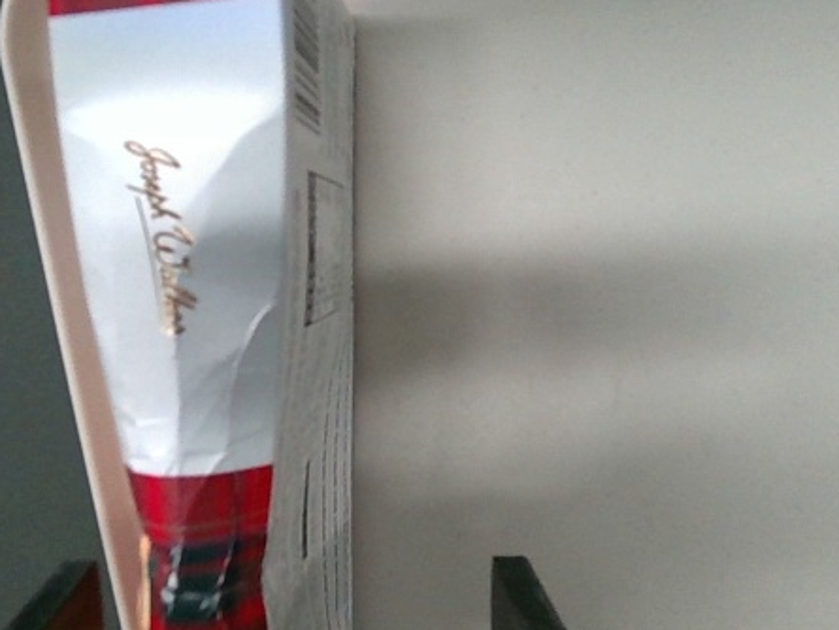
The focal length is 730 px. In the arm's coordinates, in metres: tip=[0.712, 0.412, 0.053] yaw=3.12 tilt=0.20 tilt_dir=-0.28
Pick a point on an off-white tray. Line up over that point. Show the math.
Off-white tray: at (641, 246)
Going straight down, the gripper lands at: (290, 566)
Gap right in the picture ≈ 0.082 m
Gap up in the picture ≈ 0.071 m
Picture right, in the arm's axes = (cos(yaw), sin(yaw)) = (cos(3.12), sin(3.12)) = (-1.000, 0.022)
Picture up, in the arm's axes = (-sin(yaw), cos(yaw)) = (-0.022, -1.000)
Move = gap right * picture right + gap up * picture up = 0.082 * (-1.000, 0.022) + 0.071 * (-0.022, -1.000) = (-0.084, -0.069) m
Target = tip + move = (0.712, 0.412) + (-0.084, -0.069) = (0.628, 0.343) m
Length of the move = sqrt((-0.084)^2 + (-0.069)^2) = 0.109 m
Lined up already (within 0.02 m)? 0.109 >= 0.02, so no
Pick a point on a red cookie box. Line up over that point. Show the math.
Red cookie box: at (198, 342)
Going straight down, the gripper lands at: (290, 566)
Gap right in the picture ≈ 0.002 m
Gap up in the picture ≈ 0.057 m
Picture right, in the arm's axes = (cos(yaw), sin(yaw)) = (cos(3.12), sin(3.12)) = (-1.000, 0.022)
Picture up, in the arm's axes = (-sin(yaw), cos(yaw)) = (-0.022, -1.000)
Move = gap right * picture right + gap up * picture up = 0.002 * (-1.000, 0.022) + 0.057 * (-0.022, -1.000) = (-0.003, -0.057) m
Target = tip + move = (0.712, 0.412) + (-0.003, -0.057) = (0.709, 0.355) m
Length of the move = sqrt((-0.003)^2 + (-0.057)^2) = 0.057 m
Lined up already (within 0.02 m)? 0.057 >= 0.02, so no
